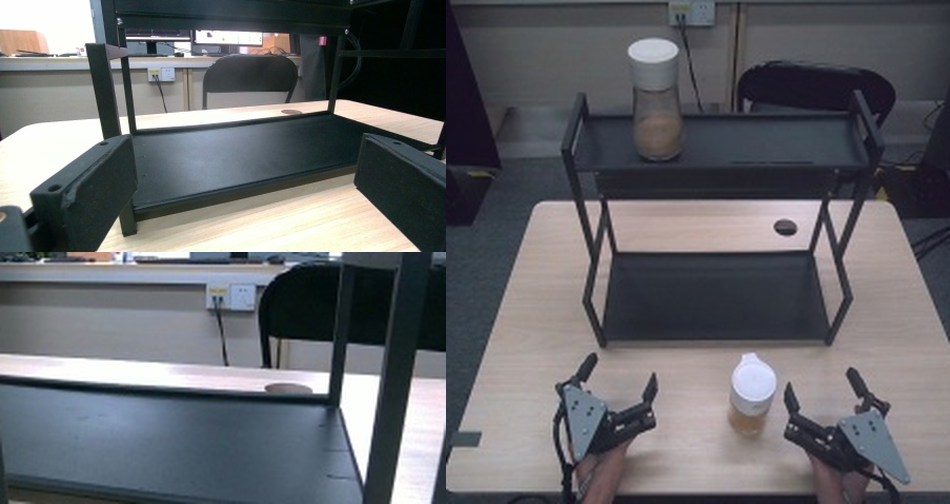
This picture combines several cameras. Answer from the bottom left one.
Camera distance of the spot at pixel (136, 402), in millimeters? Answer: 380 mm
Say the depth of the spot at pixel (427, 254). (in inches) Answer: 6.4 in
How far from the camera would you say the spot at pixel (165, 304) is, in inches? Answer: 65.7 in
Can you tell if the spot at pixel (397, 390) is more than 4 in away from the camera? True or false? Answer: True
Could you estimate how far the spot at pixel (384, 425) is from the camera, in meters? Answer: 0.188 m
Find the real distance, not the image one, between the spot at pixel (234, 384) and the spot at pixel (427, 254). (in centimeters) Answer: 33.0 cm
